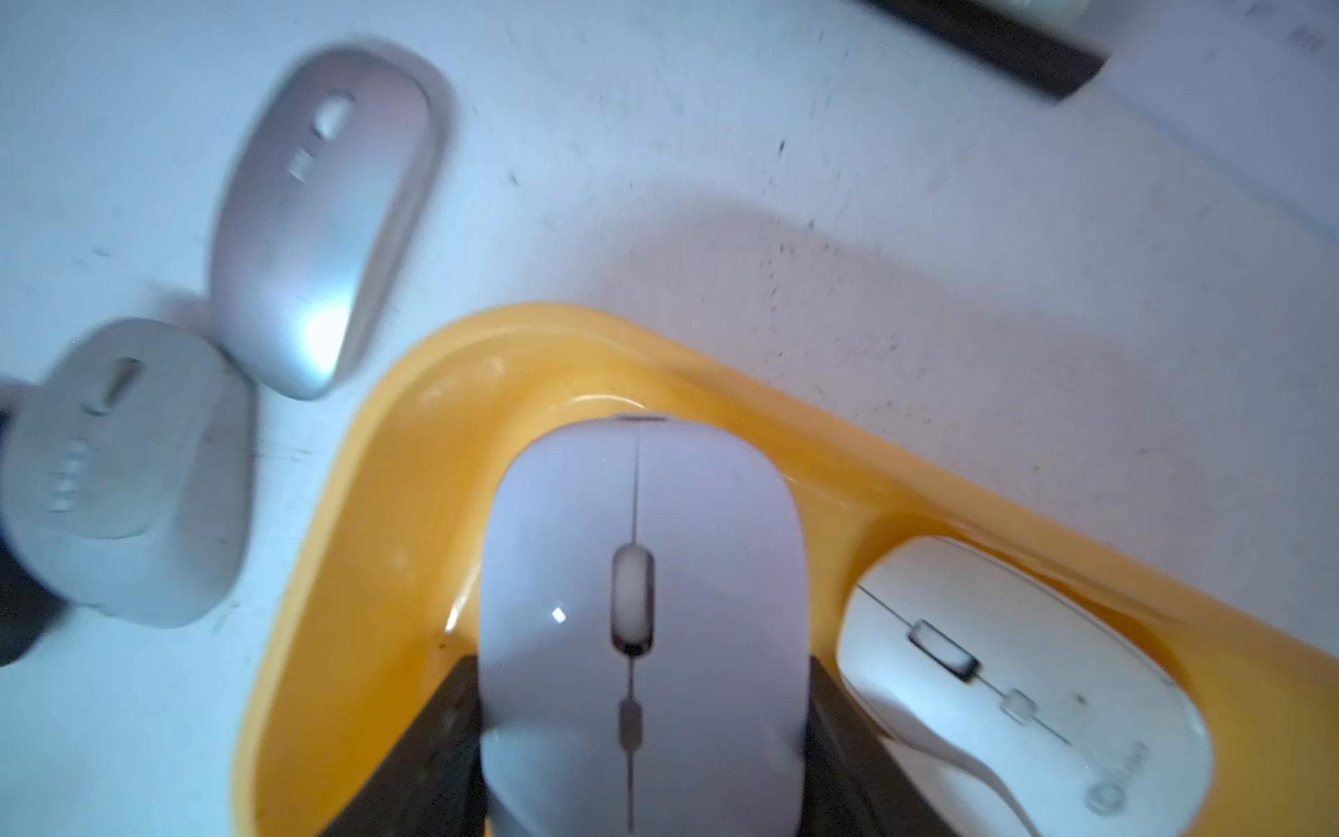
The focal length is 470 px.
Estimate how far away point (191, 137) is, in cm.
17.4
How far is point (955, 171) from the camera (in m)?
0.149
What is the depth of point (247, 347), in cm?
16.3
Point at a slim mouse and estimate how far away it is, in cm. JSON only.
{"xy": [337, 167], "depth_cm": 14.9}
